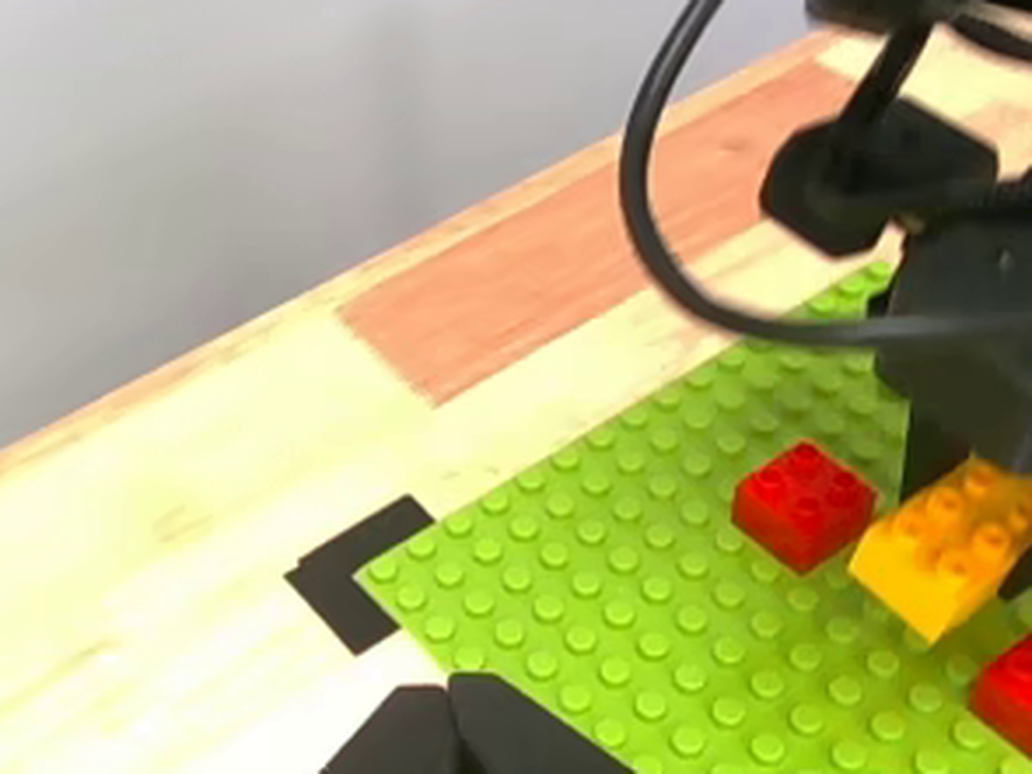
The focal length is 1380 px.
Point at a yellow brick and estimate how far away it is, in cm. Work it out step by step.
Location: (935, 555)
Opposite edges: (929, 490), (1010, 572)
Apparent span = sqrt((1010 - 929)^2 + (572 - 490)^2) = 115 px
Real span ≈ 3.1 cm
Depth = focal length * real span / apparent span = 1380 * 3.1 / 115 = 37.2 cm
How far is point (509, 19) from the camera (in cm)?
125.5
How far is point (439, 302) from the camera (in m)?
0.573
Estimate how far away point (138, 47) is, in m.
1.066
